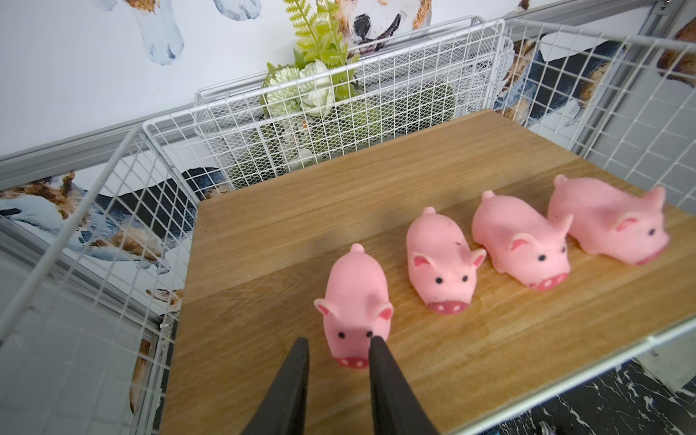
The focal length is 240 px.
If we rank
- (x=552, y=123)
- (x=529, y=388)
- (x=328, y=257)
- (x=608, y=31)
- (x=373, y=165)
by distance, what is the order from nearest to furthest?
(x=529, y=388) < (x=328, y=257) < (x=373, y=165) < (x=608, y=31) < (x=552, y=123)

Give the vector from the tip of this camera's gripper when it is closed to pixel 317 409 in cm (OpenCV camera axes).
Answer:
(-1.0, 2.7, 0.7)

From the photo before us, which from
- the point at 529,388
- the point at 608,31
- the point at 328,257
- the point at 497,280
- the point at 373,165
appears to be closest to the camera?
the point at 529,388

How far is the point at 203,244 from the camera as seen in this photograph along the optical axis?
0.177 metres

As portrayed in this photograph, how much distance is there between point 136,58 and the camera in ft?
1.019

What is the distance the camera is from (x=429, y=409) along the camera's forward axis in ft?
0.317

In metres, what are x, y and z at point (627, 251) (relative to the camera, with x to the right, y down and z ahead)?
(0.134, 0.017, 0.114)

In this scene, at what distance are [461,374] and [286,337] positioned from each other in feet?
0.265

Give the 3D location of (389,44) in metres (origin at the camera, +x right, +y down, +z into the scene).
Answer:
(0.075, -0.242, 0.374)

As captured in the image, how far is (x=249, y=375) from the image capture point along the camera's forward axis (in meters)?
0.114

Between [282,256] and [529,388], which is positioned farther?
[282,256]

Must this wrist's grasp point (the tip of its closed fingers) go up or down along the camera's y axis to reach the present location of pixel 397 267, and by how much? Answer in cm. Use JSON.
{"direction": "up", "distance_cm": 2.1}

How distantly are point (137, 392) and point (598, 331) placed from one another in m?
0.743

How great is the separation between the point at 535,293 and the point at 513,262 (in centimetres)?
2.0

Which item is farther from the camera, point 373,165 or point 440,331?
point 373,165

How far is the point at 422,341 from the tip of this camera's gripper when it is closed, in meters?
0.042

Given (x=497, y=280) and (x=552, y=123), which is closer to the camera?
(x=497, y=280)

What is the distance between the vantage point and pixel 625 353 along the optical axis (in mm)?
100

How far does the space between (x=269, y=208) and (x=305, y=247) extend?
0.051m

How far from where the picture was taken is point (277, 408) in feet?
0.205

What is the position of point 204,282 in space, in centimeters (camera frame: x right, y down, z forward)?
(-8.6, 4.1, 15.4)

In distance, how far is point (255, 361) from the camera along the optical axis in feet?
0.387

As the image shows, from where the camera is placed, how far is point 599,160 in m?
0.631

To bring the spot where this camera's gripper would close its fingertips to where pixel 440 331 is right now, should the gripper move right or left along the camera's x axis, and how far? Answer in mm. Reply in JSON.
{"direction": "right", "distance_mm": 47}

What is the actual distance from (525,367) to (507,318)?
0.019 m

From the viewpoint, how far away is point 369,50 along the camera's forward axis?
374mm

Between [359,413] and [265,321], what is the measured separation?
0.062 m
